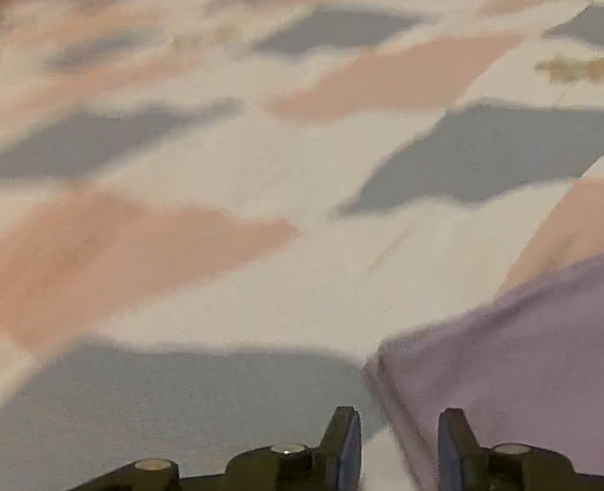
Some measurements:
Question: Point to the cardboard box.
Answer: Not in frame.

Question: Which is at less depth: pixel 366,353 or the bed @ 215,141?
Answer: Pixel 366,353.

